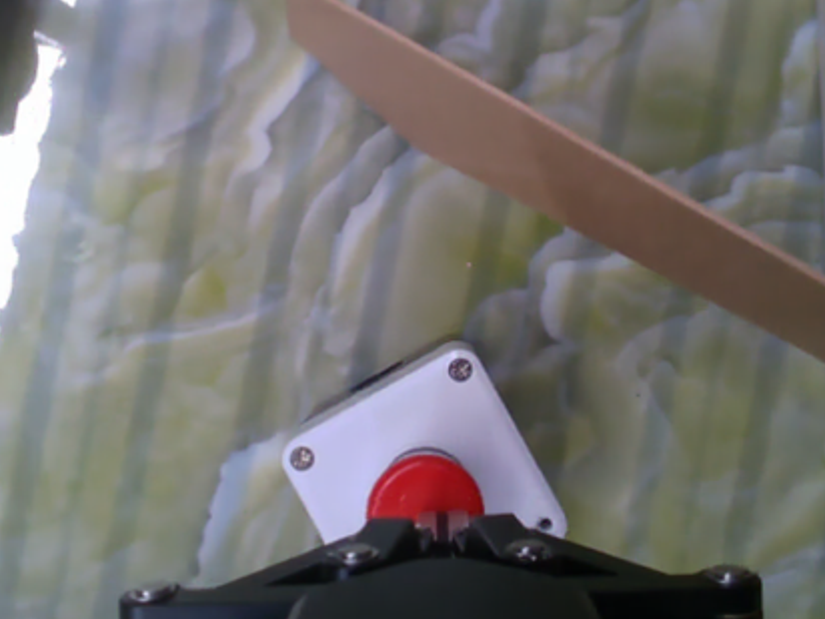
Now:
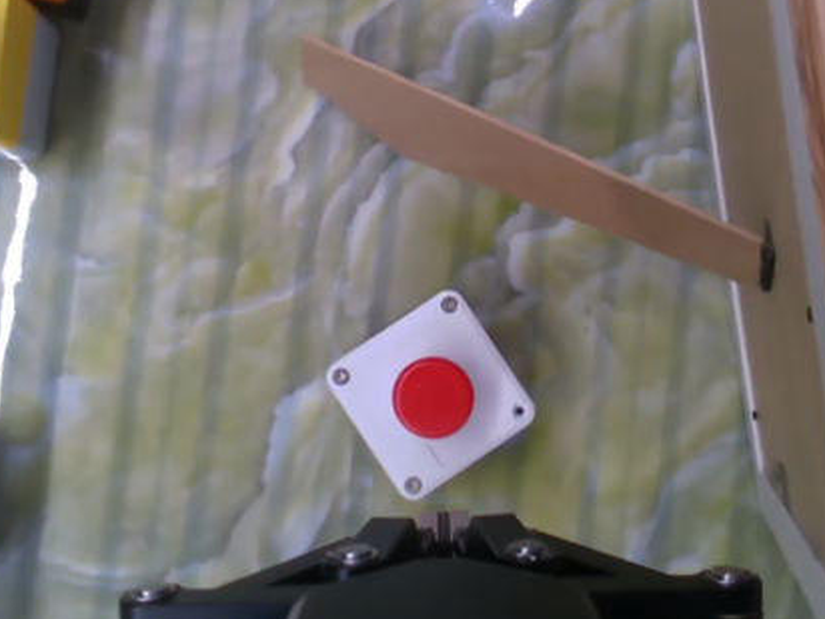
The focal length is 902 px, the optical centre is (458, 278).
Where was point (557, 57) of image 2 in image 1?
[631, 29]
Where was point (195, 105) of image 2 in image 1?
[143, 57]
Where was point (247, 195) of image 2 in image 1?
[205, 183]
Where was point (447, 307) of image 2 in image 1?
[457, 373]
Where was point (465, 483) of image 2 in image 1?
hidden
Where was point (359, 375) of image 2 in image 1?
[326, 461]
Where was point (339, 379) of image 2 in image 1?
[299, 462]
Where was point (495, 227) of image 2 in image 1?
[530, 250]
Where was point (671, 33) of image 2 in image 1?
[788, 7]
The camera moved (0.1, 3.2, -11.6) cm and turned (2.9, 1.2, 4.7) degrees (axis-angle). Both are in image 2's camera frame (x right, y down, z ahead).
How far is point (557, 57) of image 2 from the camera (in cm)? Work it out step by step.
Match in image 1: (631, 29)
Lens distortion: small
Without the rotation = (631, 29) rotated by (-2.9, -1.2, -4.7) degrees = (591, 66)
Disparity in x = 591 - 557 = 34 px
Pixels from centre = 591 - 458 = 133 px
Depth = (focal length * move right - pixels from centre * move ahead) / disparity = (902 * 0.1 - 133 * (-11.6)) / 34 = (90.2 - (-1542.8)) / 34 = 1633 / 34 = 48.0 cm
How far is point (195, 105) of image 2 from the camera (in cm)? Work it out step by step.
Match in image 1: (143, 57)
Lens distortion: small
Without the rotation = (143, 57) rotated by (-2.9, -1.2, -4.7) degrees = (110, 130)
Disparity in x = 110 - 195 = -85 px
Pixels from centre = 110 - 458 = -348 px
Depth = (focal length * move right - pixels from centre * move ahead) / disparity = (902 * 0.1 - (-348) * (-11.6)) / (-85) = (90.2 - 4036.8) / (-85) = -3946.6 / (-85) = 46.4 cm
